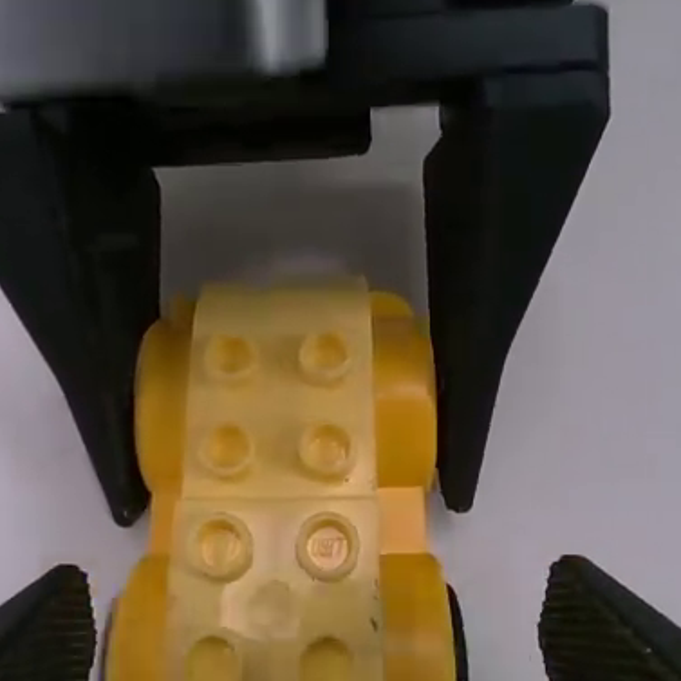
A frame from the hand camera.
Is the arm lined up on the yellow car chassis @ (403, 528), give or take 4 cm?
yep

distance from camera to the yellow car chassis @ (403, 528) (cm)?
approx. 12 cm

